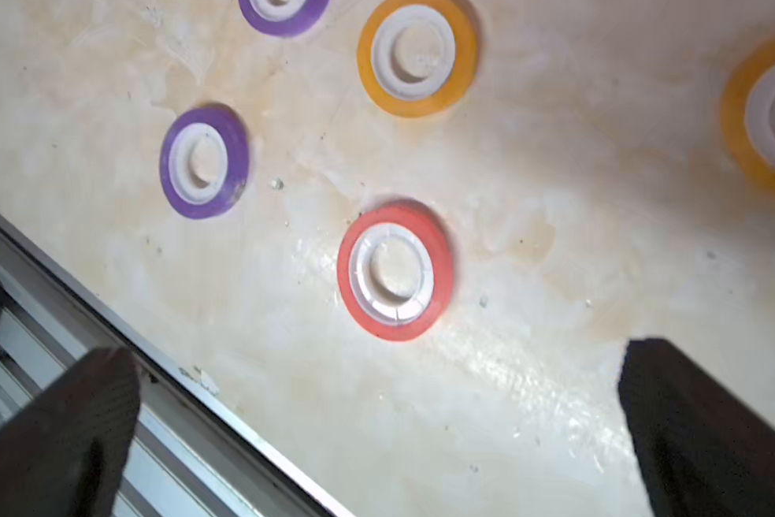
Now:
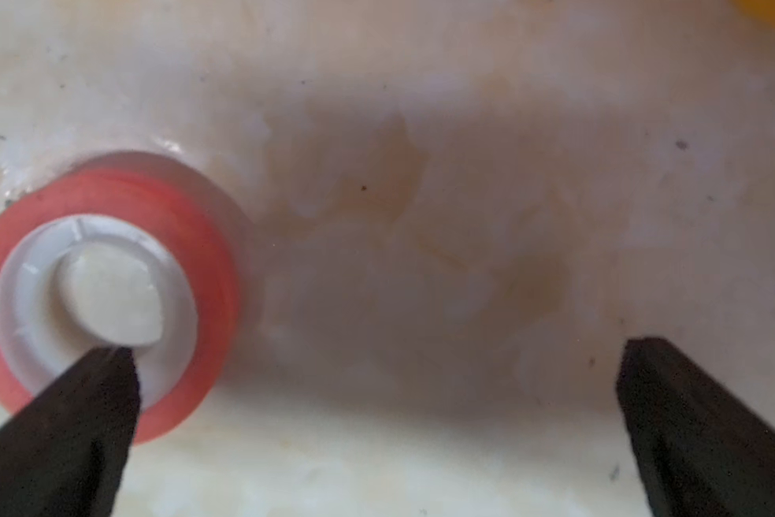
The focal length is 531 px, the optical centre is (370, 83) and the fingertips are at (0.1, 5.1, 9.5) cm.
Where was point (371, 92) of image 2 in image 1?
[530, 193]
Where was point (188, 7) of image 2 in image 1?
[449, 139]
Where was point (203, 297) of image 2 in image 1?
[437, 273]
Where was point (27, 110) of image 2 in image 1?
[374, 174]
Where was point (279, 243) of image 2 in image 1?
[476, 259]
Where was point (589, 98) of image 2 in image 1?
[650, 216]
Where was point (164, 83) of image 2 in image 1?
[433, 172]
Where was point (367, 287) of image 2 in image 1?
[519, 296]
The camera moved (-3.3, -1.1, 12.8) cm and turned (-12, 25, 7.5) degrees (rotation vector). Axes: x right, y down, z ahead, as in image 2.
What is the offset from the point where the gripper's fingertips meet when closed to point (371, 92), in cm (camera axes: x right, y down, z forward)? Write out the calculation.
In image 1: (530, 193)
Lens distortion: small
Without the rotation = (530, 193) rotated by (12, -25, -7.5) degrees = (297, 71)
Shift in x = 297 - 371 = -74 px
Pixels from centre = 297 - 370 = -73 px
Depth = (focal length × move right - pixels from centre × move ahead) / shift = (531 × (-3.3) - (-73) × 12.8) / (-74) = (-1752.3 - (-934.4)) / (-74) = -817.9 / (-74) = 11.1 cm
Right of the camera = (x - centre x) × depth / focal length = (371 - 370) × 11.1 / 531 = 0.0 cm
Down from the camera = (y - centre y) × depth / focal length = (92 - 83) × 11.1 / 531 = 0.2 cm
From the fingertips = (right, down, depth) - fingertips = (0.0, 0.2, 11.1) - (0.1, 5.1, 9.5) = (-0.1, -4.9, 1.6) cm
Would closing now pinch that exact spot? no
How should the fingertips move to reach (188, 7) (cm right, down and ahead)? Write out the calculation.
In image 1: (449, 139)
Lens distortion: small, but non-square pixels can throw off triangulation
Depth ≈ 11.1 cm
Right of the camera = (x - centre x) × depth / focal length = (188 - 370) × 11.1 / 531 = -3.8 cm
Down from the camera = (y - centre y) × depth / focal length = (7 - 83) × 11.1 / 531 = -1.6 cm
From the fingertips = (right, down, depth) - fingertips = (-3.8, -1.6, 11.1) - (0.1, 5.1, 9.5) = (-3.9, -6.7, 1.6) cm
Would closing now pinch that exact spot? no
